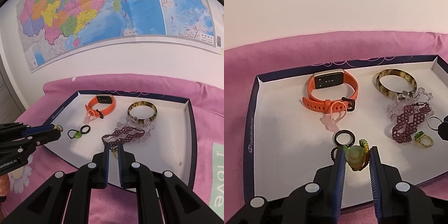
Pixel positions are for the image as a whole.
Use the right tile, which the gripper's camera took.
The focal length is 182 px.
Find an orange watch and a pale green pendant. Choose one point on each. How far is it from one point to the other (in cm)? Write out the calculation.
Orange watch: at (332, 92), depth ~ 24.3 cm
Pale green pendant: at (355, 159), depth ~ 12.4 cm
Gap across the image ~ 6.5 cm
Depth gap = 24.3 - 12.4 = 11.9 cm
Total distance = sqrt(gap across the image**2 + depth gap**2) = sqrt(6.5**2 + 11.9**2) = 13.6 cm
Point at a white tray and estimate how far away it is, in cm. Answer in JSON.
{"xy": [283, 152], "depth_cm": 17.5}
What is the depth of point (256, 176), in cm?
14.3
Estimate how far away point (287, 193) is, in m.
0.146
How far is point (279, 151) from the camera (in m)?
0.175
